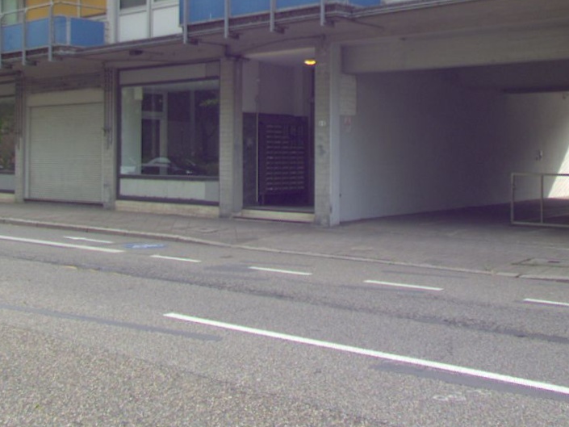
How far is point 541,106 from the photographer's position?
22.6 meters

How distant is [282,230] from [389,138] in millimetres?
3371

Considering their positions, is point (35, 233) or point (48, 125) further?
point (48, 125)

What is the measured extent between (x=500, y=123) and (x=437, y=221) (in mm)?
6013

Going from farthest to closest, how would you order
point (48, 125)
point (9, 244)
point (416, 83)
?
point (48, 125)
point (416, 83)
point (9, 244)

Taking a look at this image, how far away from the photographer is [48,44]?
720 inches

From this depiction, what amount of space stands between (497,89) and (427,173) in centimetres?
301

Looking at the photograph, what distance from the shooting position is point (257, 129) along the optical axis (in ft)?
56.3

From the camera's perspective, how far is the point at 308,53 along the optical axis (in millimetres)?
15747

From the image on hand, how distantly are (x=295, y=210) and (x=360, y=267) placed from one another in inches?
223

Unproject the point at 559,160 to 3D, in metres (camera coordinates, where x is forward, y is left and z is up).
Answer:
(23.61, -8.04, 1.53)

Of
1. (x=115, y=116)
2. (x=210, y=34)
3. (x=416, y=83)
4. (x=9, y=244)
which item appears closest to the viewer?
(x=9, y=244)

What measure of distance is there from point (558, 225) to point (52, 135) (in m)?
13.0

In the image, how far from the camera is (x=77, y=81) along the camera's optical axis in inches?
800

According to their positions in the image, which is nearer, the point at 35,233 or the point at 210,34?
the point at 210,34

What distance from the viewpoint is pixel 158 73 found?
1827cm

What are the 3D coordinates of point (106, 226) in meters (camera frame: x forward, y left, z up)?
(16.53, 3.64, -0.25)

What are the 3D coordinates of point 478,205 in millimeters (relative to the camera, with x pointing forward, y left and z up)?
(19784, -4707, 197)

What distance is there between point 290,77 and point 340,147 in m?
3.51

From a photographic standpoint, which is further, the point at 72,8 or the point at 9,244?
the point at 72,8

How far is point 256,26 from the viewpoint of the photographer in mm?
14128

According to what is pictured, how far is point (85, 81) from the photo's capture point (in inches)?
780

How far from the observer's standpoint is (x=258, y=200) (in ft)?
56.6
